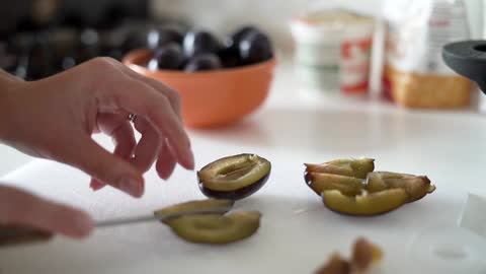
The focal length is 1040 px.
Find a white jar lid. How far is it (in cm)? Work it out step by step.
Position in the image: (331, 25)
Endpoints: (291, 27), (374, 24)
Apparent size = sqrt((374 - 291)^2 + (27 - 24)^2) = 83 px
Actual size: about 10.4 cm
Distance from the camera = focal length * actual size / apparent size = 1040 * 10.4 / 83 = 130.3 cm
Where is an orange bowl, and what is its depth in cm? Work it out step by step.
Position in the image: (212, 89)
Endpoints: (123, 61), (264, 97)
Apparent size = sqrt((264 - 123)^2 + (97 - 61)^2) = 146 px
Actual size: about 17.1 cm
Distance from the camera = focal length * actual size / apparent size = 1040 * 17.1 / 146 = 121.8 cm
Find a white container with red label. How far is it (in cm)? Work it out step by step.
Position in the image: (334, 51)
Endpoints: (311, 13), (360, 93)
Apparent size = sqrt((360 - 311)^2 + (93 - 13)^2) = 94 px
Actual size: about 11.9 cm
Distance from the camera = focal length * actual size / apparent size = 1040 * 11.9 / 94 = 131.7 cm
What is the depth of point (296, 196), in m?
1.033
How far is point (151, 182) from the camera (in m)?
1.061
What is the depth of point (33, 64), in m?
1.432
